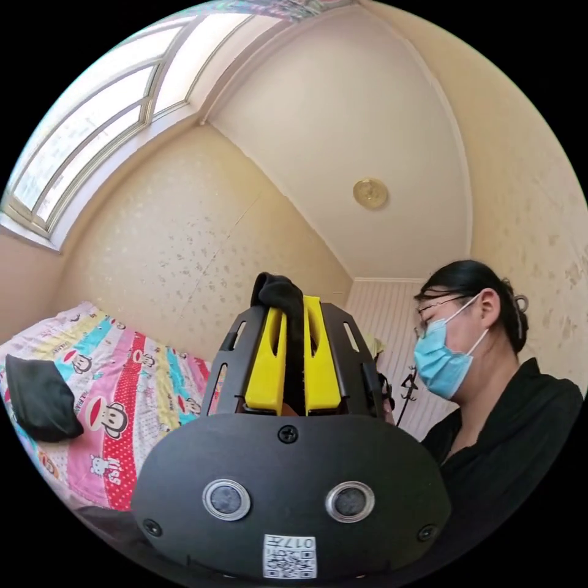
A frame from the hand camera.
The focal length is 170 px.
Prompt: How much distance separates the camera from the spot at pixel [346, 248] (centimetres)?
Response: around 255.3 centimetres

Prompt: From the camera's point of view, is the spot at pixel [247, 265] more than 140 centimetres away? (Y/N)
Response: Y

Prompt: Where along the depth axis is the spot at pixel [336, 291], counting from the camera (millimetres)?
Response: around 2866 millimetres

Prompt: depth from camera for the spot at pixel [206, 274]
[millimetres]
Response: around 1532 millimetres

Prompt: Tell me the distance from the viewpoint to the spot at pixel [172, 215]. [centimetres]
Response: around 124.4 centimetres

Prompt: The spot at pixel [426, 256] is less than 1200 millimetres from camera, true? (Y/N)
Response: N

